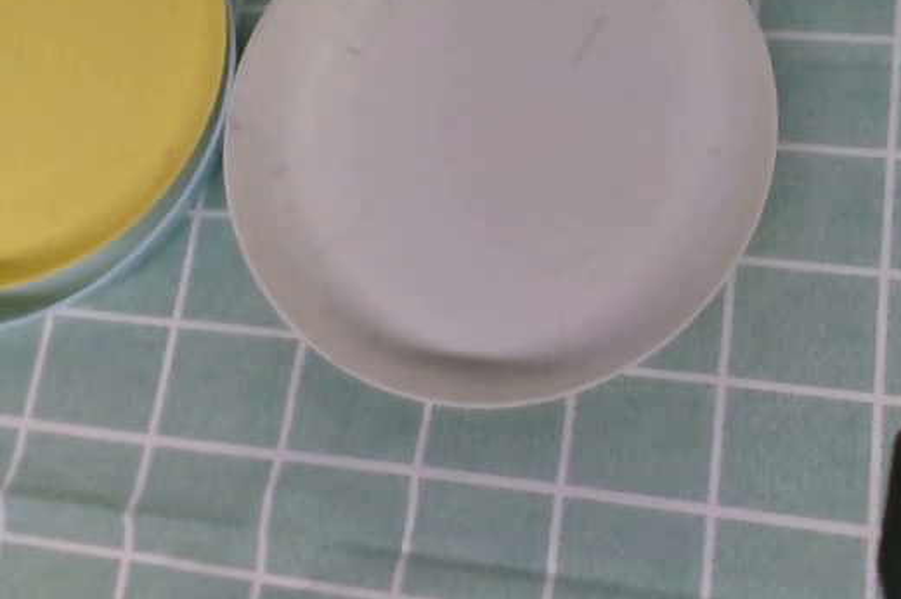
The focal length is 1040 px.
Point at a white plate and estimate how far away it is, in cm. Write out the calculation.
Position in the image: (503, 128)
Endpoints: (236, 91), (768, 185)
Span in pixels = sqrt((768 - 236)**2 + (185 - 91)**2) = 540 px
True span ~ 19.3 cm
Distance from the camera = focal length * true span / span in pixels = 1040 * 19.3 / 540 = 37.2 cm
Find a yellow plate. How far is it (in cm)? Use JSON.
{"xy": [113, 18], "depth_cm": 40.6}
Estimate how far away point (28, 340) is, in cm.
38.9
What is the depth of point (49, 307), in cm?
37.1
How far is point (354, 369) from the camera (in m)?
0.351
